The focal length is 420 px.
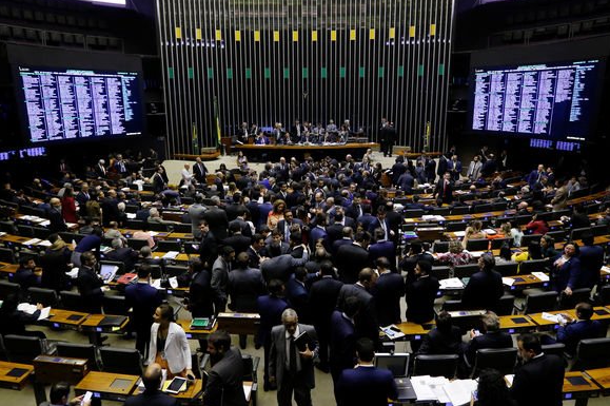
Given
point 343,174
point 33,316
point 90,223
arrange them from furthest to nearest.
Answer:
point 343,174 → point 90,223 → point 33,316

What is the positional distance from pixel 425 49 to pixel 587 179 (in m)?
9.04

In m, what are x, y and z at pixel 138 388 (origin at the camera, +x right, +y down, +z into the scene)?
(-1.50, 1.66, 3.81)

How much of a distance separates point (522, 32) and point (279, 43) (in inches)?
403

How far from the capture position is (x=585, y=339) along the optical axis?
4.49 m

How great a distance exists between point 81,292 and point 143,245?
230 cm

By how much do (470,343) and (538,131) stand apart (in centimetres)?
1146

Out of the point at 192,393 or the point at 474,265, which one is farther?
the point at 474,265

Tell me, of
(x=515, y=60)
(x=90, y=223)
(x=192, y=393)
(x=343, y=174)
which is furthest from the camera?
(x=515, y=60)

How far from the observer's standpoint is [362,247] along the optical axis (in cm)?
553

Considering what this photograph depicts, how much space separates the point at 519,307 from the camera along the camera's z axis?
6344mm

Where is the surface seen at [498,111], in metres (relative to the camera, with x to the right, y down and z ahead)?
(6.91, -3.29, 14.69)

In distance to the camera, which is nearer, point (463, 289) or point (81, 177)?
point (463, 289)

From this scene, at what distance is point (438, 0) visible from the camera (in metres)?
17.6

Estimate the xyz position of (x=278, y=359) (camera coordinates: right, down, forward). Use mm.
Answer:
(-233, 1368, 3735)

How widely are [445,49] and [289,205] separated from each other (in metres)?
13.2

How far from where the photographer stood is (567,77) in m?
12.4

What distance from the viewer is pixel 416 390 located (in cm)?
366

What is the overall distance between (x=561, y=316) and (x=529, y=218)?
169 inches

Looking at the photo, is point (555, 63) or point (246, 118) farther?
point (246, 118)

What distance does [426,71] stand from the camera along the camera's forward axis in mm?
18372

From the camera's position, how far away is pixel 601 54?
11.7m

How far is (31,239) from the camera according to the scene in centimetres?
801
